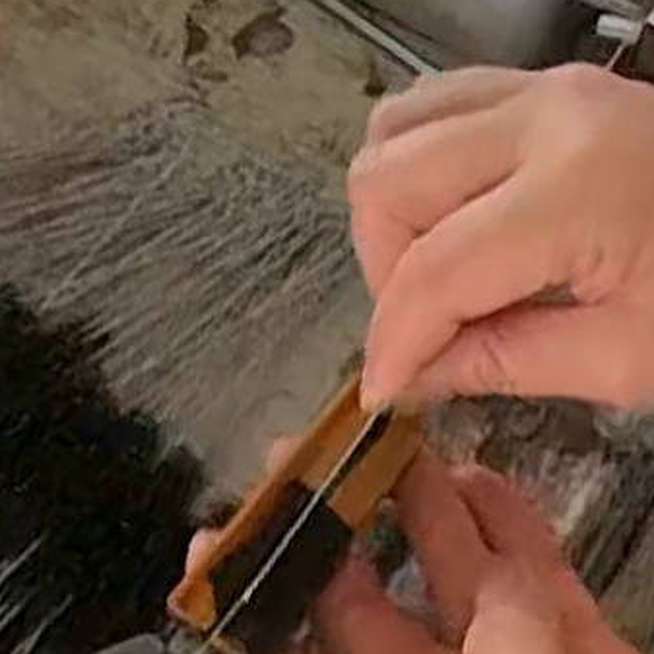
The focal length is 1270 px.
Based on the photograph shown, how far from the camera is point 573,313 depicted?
281 mm

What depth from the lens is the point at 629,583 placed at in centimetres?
41.7

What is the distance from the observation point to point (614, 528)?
0.41 meters

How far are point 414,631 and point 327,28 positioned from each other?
0.37m

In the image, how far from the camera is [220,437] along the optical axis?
0.47 metres

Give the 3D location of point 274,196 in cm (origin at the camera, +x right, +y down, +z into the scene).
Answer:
(-2.2, -5.6, 54.6)

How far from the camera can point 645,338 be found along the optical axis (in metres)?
0.27

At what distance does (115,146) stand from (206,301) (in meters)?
0.11

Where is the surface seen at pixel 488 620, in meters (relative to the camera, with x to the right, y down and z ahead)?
(0.034, 0.061, 0.272)

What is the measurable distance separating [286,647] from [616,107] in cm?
14.3

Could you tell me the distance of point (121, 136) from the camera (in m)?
0.58

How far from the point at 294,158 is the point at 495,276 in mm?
311

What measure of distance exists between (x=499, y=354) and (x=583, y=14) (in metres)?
0.27

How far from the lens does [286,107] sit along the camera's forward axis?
0.58 m

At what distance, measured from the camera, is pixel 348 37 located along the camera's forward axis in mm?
599

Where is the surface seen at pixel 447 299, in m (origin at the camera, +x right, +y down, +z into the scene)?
(0.026, -0.006, 0.269)

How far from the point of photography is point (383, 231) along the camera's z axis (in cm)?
28.8

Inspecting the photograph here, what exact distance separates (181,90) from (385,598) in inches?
13.72
